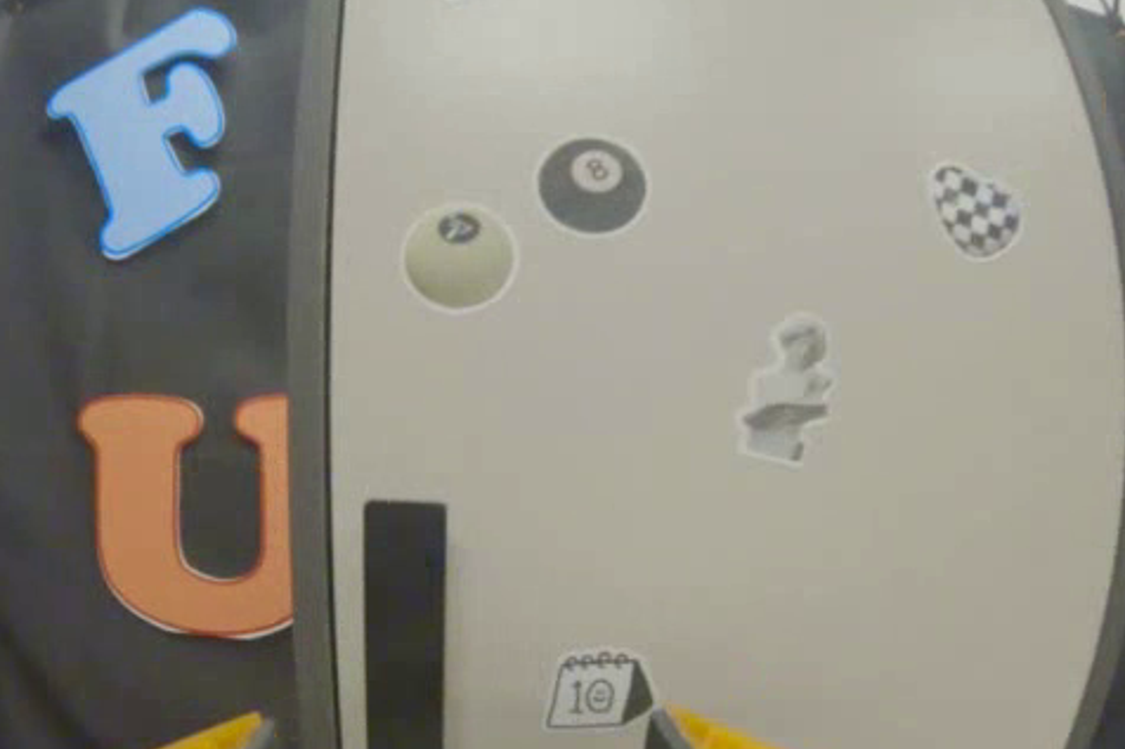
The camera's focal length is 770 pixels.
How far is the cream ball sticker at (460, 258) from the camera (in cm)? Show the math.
True span: about 4.6 cm
Edges: (400, 258), (518, 258)
Apparent span = 518 - 400 = 118 px
Distance = focal length * true span / apparent span = 770 * 4.6 / 118 = 30.0 cm
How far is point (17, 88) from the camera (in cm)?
88.3
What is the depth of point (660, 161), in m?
0.28
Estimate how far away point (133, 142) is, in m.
0.85
